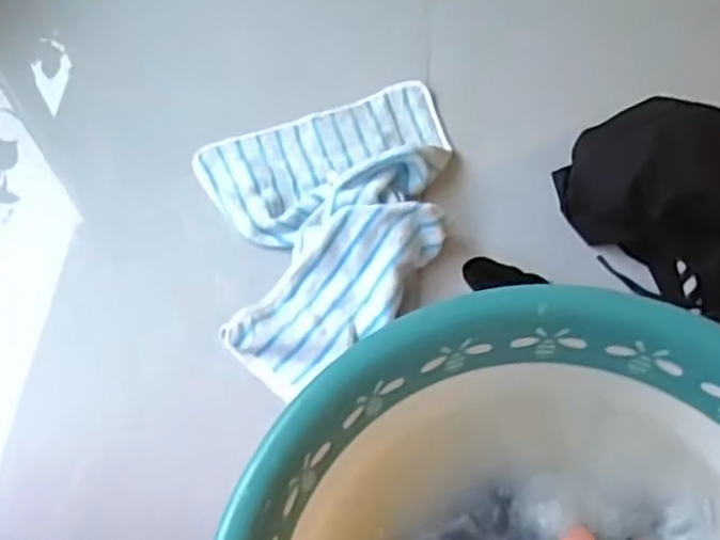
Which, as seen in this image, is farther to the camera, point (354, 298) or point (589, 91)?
point (589, 91)

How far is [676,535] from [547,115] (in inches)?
61.57

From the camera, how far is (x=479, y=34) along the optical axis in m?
1.91

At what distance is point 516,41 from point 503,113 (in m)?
0.18

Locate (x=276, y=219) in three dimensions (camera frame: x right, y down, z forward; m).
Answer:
(-0.099, -0.060, 0.863)

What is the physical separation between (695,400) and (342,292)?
0.45 m

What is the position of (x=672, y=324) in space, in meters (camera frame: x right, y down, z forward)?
(0.179, 0.032, 0.418)

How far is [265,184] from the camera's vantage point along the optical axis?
0.91m

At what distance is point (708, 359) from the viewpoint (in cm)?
41.7

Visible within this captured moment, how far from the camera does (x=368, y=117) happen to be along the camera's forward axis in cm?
96.2

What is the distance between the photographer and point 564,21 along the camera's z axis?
6.035 feet

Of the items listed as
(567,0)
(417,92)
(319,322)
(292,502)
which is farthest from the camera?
(567,0)

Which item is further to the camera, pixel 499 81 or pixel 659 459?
pixel 499 81

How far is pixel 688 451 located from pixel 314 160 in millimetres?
591

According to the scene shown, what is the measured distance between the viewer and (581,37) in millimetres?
1828

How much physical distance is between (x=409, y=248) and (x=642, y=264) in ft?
0.94

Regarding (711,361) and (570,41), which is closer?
(711,361)

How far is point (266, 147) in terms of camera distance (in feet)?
3.07

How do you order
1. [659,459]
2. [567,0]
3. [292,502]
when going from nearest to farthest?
[292,502] → [659,459] → [567,0]

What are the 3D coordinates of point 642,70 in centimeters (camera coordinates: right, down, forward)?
(69.4, -48.9, 178.8)

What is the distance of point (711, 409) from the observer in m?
0.44

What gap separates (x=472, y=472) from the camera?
1.554 feet

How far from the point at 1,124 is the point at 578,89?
1.35 metres
